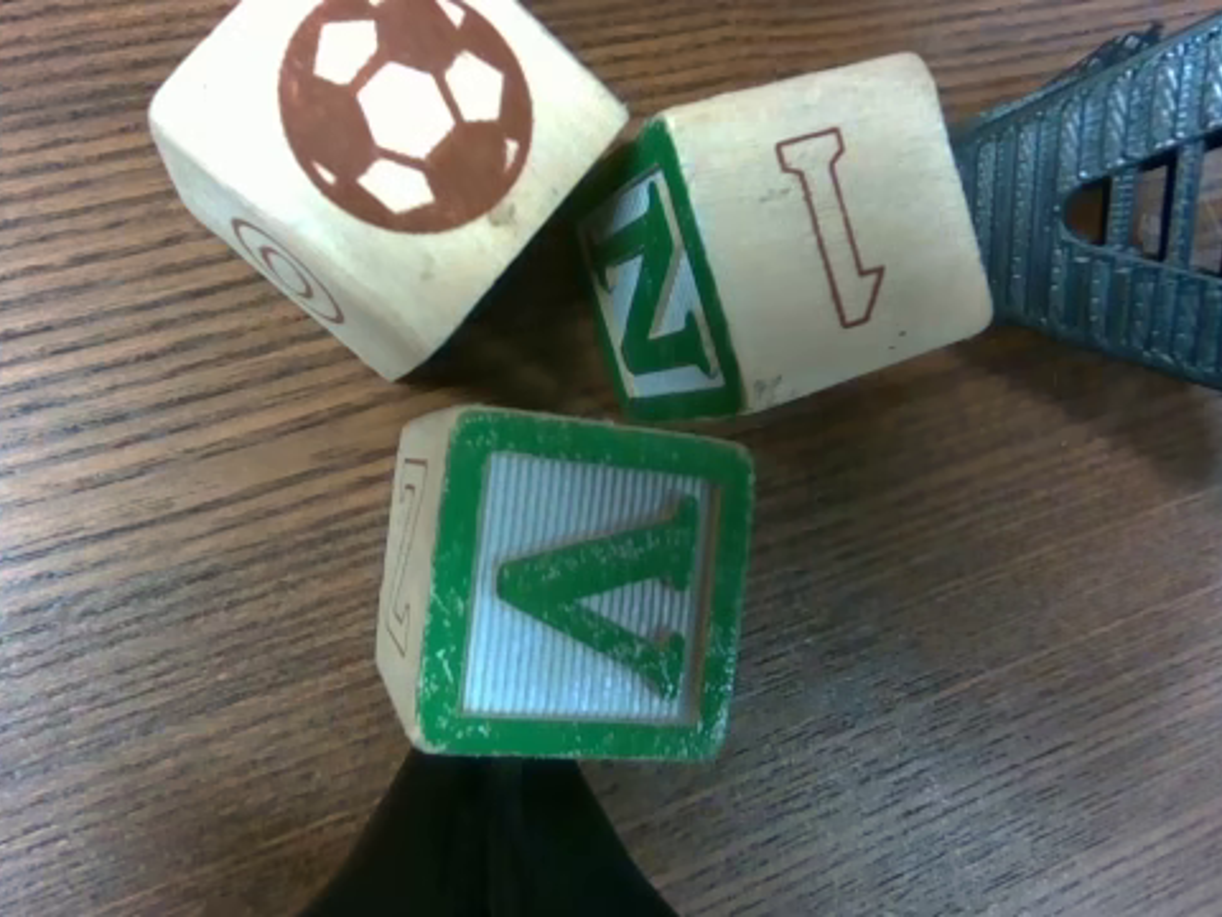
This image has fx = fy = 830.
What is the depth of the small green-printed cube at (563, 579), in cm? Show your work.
True size ~ 3.0 cm
Opposite edges: (543, 754), (582, 420)
Size in the image = sqrt((582 - 543)**2 + (754 - 420)**2) = 336 px
Distance = focal length * true size / size in the image = 830 * 3.0 / 336 = 7.4 cm
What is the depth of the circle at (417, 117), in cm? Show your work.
True size ~ 2.1 cm
Opposite edges: (283, 117), (533, 117)
Size in the image = 533 - 283 = 250 px
Distance = focal length * true size / size in the image = 830 * 2.1 / 250 = 7.0 cm
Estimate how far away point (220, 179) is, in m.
0.068
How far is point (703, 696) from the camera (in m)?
0.076
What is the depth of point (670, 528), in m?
0.076
